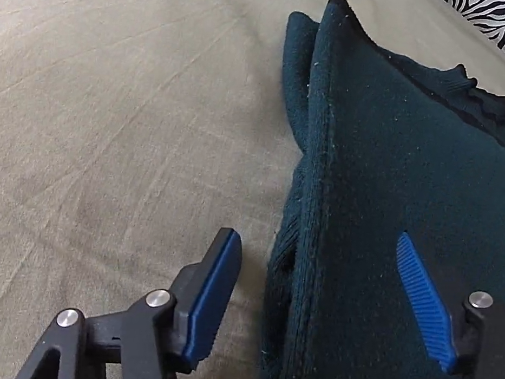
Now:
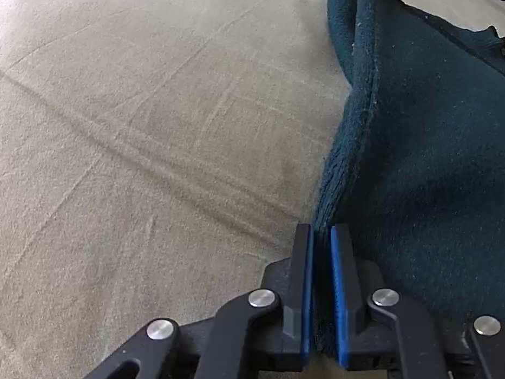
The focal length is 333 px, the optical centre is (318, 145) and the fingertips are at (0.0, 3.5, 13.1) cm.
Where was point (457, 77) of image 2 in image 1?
[415, 127]
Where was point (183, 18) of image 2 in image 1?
[121, 72]
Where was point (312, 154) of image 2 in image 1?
[253, 236]
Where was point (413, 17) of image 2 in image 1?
[376, 56]
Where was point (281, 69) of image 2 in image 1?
[223, 136]
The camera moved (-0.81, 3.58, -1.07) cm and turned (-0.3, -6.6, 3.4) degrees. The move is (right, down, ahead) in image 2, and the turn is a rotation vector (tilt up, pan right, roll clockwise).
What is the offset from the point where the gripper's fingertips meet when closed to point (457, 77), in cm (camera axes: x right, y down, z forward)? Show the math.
Same point in image 1: (415, 127)
Lens distortion: too large to triangulate
Estimated depth ~ 21.9 cm
Right of the camera ~ 9.9 cm
Down from the camera ~ -4.9 cm
From the fingertips = (right, down, depth) - fingertips = (9.9, -4.9, 21.9) - (0.0, 3.5, 13.1) = (9.9, -8.4, 8.8) cm
Between the fingers? no
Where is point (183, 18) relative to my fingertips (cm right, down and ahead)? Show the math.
Same point in image 1: (121, 72)
Lens distortion: too large to triangulate
Estimated depth ~ 15.4 cm
Right of the camera ~ -7.1 cm
Down from the camera ~ -6.6 cm
From the fingertips = (right, down, depth) - fingertips = (-7.1, -6.6, 15.4) - (0.0, 3.5, 13.1) = (-7.1, -10.1, 2.3) cm
Between the fingers? no
